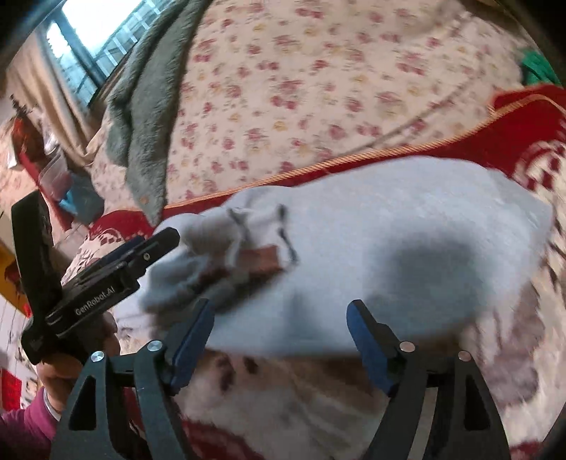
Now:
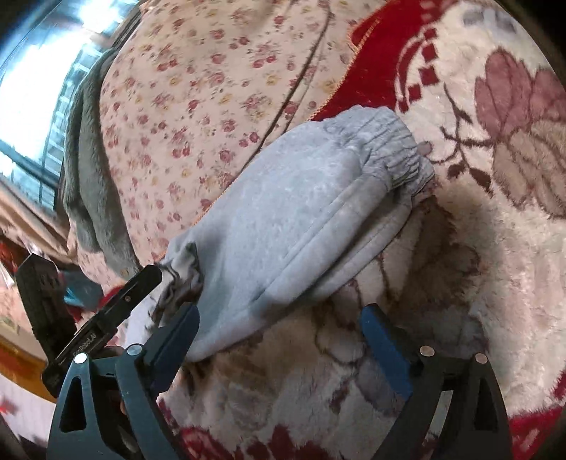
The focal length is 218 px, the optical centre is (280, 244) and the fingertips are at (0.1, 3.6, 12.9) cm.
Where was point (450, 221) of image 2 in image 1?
[537, 298]
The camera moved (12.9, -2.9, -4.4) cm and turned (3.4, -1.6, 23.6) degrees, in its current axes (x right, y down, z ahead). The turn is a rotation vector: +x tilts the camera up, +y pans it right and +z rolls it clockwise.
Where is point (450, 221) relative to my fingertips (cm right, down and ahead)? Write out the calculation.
Match in image 1: (537, 298)
Lens distortion: too large to triangulate
Estimated depth ≈ 11.9 cm
Right of the camera ≈ 12.1 cm
Down from the camera ≈ -1.6 cm
From the fingertips = (right, down, depth) - fingertips = (12.1, -1.6, 11.9) - (0.1, 3.6, 12.9) = (12.0, -5.2, -1.0) cm
Between the fingers? no
